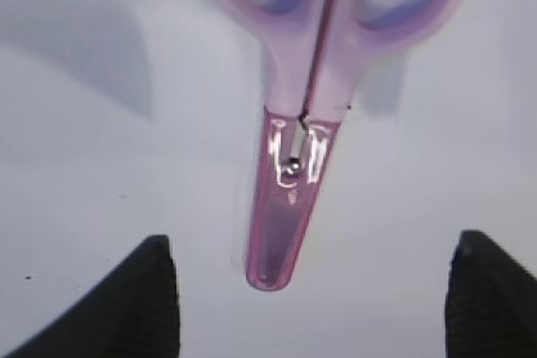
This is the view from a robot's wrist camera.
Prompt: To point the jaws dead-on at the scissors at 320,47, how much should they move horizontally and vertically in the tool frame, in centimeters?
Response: 0.3 centimeters right, 3.1 centimeters up.

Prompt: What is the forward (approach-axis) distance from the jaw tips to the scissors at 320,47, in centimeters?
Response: 3.1 centimeters forward.

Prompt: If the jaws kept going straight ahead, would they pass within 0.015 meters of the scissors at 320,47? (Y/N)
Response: N.

